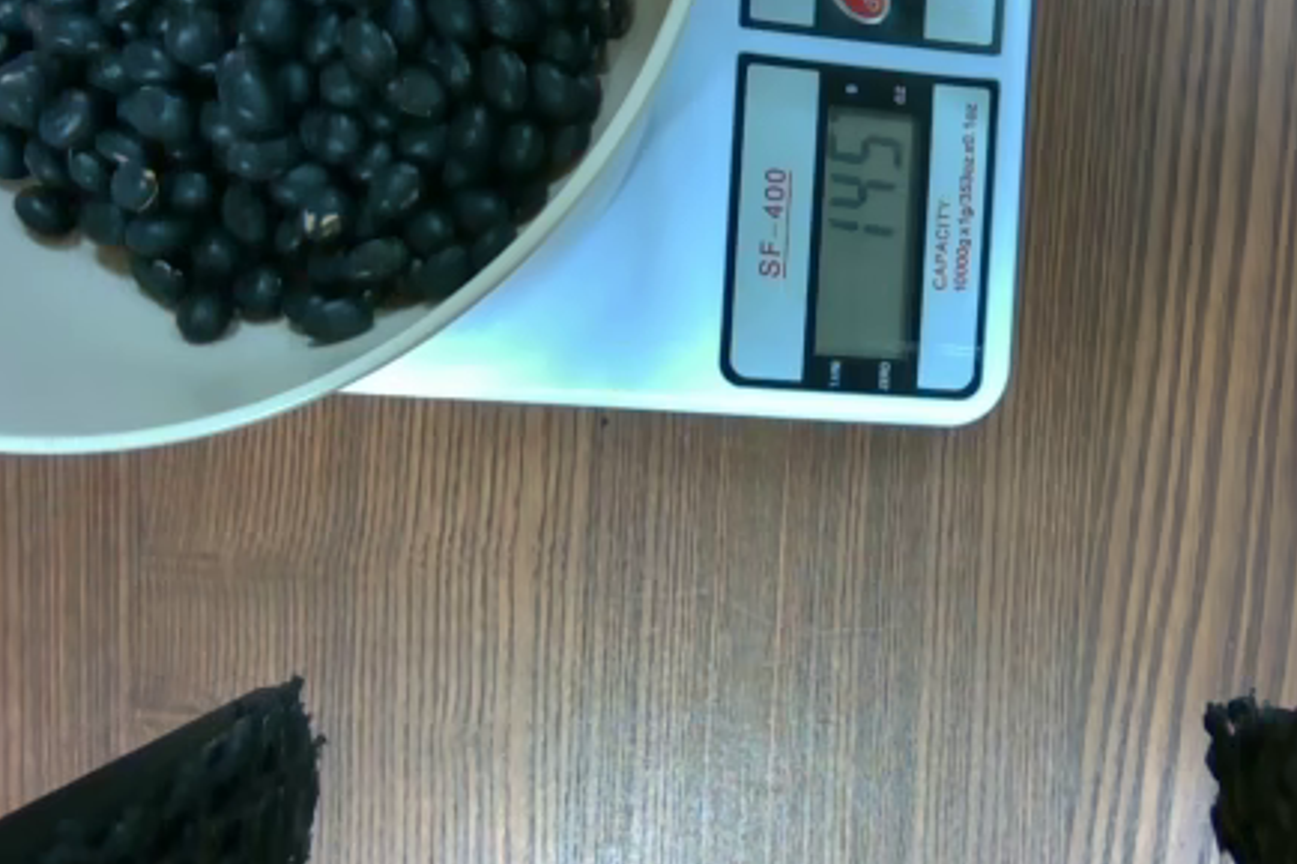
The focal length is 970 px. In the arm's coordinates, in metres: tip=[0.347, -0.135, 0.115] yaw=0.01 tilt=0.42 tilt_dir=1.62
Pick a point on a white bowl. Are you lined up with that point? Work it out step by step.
White bowl: at (4, 351)
Spot straight below the gripper: (793, 534)
Offset right in the picture: about -0.120 m
Offset up in the picture: about 0.039 m
Picture right, in the arm's axes = (cos(yaw), sin(yaw)) = (cos(0.01), sin(0.01)) = (1.000, 0.010)
Picture up, in the arm's axes = (-sin(yaw), cos(yaw)) = (-0.010, 1.000)
Move = offset right * picture right + offset up * picture up = -0.120 * (1.000, 0.010) + 0.039 * (-0.010, 1.000) = (-0.120, 0.038) m
Goal = tip + move = (0.347, -0.135) + (-0.120, 0.038) = (0.227, -0.097) m
Length of the move = sqrt((-0.120)^2 + 0.038^2) = 0.126 m
Lined up (within 0.02 m)? 0.126 >= 0.02, so no
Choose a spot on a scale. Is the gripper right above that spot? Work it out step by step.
Scale: at (781, 285)
Spot straight below the gripper: (793, 534)
Offset right in the picture: about -0.002 m
Offset up in the picture: about 0.055 m
Picture right, in the arm's axes = (cos(yaw), sin(yaw)) = (cos(0.01), sin(0.01)) = (1.000, 0.010)
Picture up, in the arm's axes = (-sin(yaw), cos(yaw)) = (-0.010, 1.000)
Move = offset right * picture right + offset up * picture up = -0.002 * (1.000, 0.010) + 0.055 * (-0.010, 1.000) = (-0.003, 0.055) m
Goal = tip + move = (0.347, -0.135) + (-0.003, 0.055) = (0.344, -0.080) m
Length of the move = sqrt((-0.003)^2 + 0.055^2) = 0.055 m
Lined up (within 0.02 m)? 0.055 >= 0.02, so no
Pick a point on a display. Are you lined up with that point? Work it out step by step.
Display: at (862, 327)
Spot straight below the gripper: (793, 534)
Offset right in the picture: about 0.014 m
Offset up in the picture: about 0.047 m
Picture right, in the arm's axes = (cos(yaw), sin(yaw)) = (cos(0.01), sin(0.01)) = (1.000, 0.010)
Picture up, in the arm's axes = (-sin(yaw), cos(yaw)) = (-0.010, 1.000)
Move = offset right * picture right + offset up * picture up = 0.014 * (1.000, 0.010) + 0.047 * (-0.010, 1.000) = (0.014, 0.047) m
Goal = tip + move = (0.347, -0.135) + (0.014, 0.047) = (0.361, -0.088) m
Length of the move = sqrt(0.014^2 + 0.047^2) = 0.049 m
Lined up (within 0.02 m)? 0.049 >= 0.02, so no
